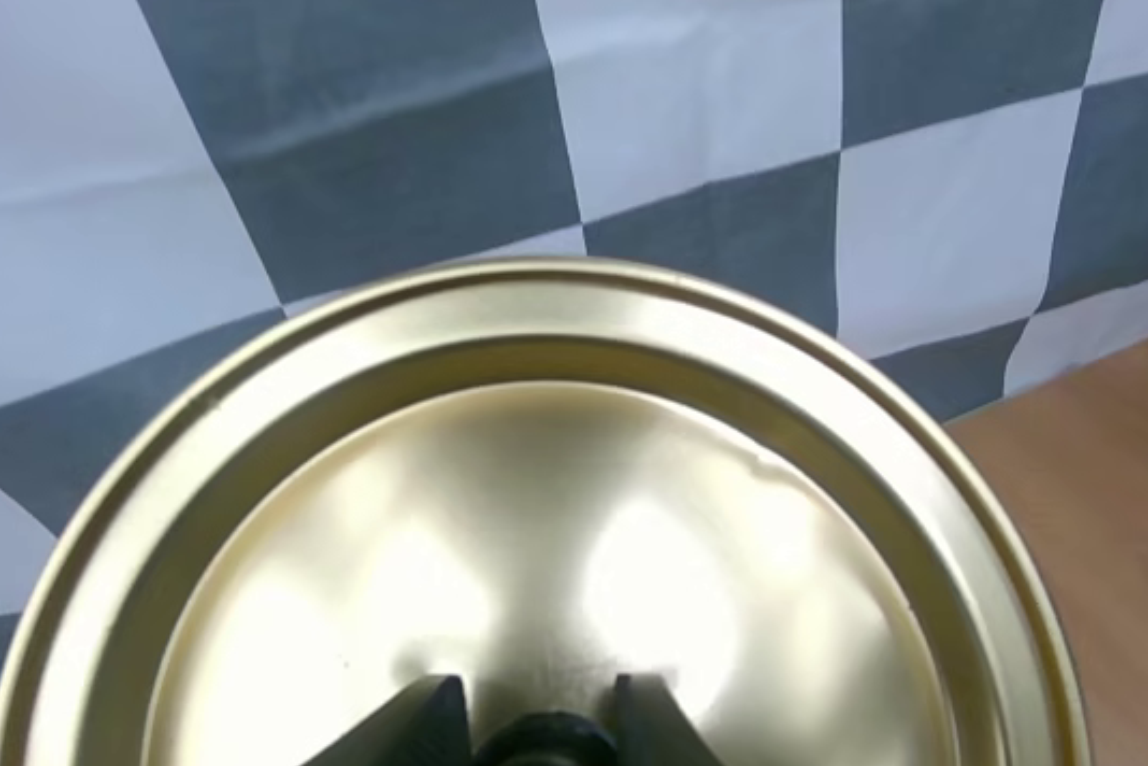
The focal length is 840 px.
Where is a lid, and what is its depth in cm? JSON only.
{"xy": [538, 480], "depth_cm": 14.9}
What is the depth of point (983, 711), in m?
0.138
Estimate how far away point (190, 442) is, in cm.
14.1
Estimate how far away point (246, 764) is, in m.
0.143
